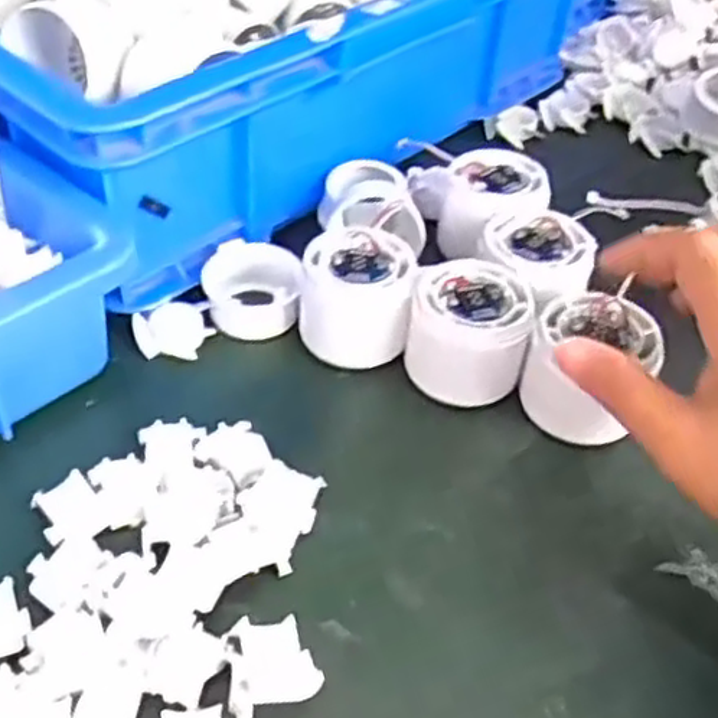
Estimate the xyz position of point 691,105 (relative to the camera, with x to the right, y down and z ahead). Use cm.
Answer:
(22.7, -17.3, 64.2)

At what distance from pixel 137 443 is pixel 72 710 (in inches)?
4.98

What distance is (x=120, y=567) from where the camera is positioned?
1.183ft

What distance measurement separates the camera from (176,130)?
43.3 cm

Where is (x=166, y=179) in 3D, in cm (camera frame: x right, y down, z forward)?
(-9.7, -9.0, 46.0)

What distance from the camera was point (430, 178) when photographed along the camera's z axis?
1.801ft

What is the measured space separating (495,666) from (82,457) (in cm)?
19.9

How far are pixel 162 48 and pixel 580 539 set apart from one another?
0.40 m

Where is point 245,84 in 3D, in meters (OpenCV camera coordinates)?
(-0.056, -0.135, 0.452)

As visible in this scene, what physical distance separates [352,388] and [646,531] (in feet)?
0.50

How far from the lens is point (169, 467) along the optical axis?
1.337 ft

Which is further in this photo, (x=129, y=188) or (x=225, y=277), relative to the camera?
(x=225, y=277)

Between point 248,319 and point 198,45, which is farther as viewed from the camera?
point 198,45

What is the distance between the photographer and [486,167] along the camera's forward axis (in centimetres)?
52.7

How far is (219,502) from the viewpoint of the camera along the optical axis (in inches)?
15.54

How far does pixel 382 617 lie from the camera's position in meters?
0.37

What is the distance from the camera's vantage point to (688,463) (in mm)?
330

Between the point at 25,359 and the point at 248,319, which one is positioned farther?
the point at 248,319

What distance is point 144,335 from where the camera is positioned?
472 mm

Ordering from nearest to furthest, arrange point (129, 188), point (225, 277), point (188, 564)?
point (188, 564)
point (129, 188)
point (225, 277)

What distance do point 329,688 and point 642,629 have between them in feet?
0.42

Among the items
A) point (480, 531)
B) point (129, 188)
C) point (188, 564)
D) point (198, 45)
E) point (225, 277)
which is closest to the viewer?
point (188, 564)

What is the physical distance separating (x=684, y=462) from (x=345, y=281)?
0.18 metres
